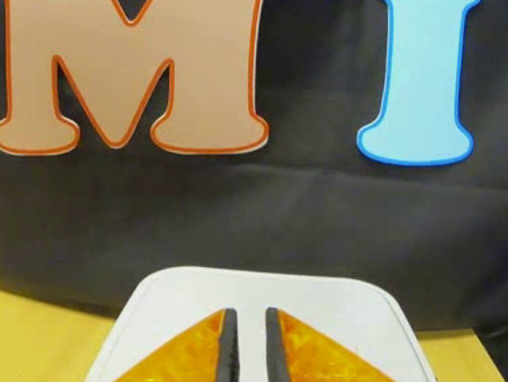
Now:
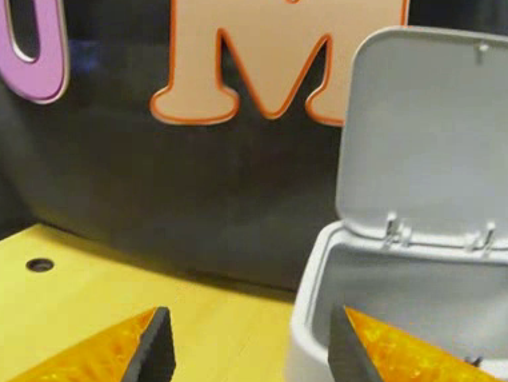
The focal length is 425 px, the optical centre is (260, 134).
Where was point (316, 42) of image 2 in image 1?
[157, 67]
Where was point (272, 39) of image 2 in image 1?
[110, 65]
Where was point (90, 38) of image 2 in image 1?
out of view
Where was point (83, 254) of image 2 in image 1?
out of view
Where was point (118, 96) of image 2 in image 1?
out of view
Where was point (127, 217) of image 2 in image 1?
out of view
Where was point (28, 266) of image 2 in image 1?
out of view
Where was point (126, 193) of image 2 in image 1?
out of view
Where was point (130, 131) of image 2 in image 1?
out of view
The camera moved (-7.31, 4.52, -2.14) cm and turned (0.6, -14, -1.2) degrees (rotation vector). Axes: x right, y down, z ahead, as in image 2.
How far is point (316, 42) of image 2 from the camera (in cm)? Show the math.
In image 1: (157, 67)
Lens distortion: too large to triangulate
Depth ≈ 51.6 cm
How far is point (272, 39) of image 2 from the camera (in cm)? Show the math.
In image 1: (110, 65)
Lens distortion: too large to triangulate
Depth ≈ 52.1 cm
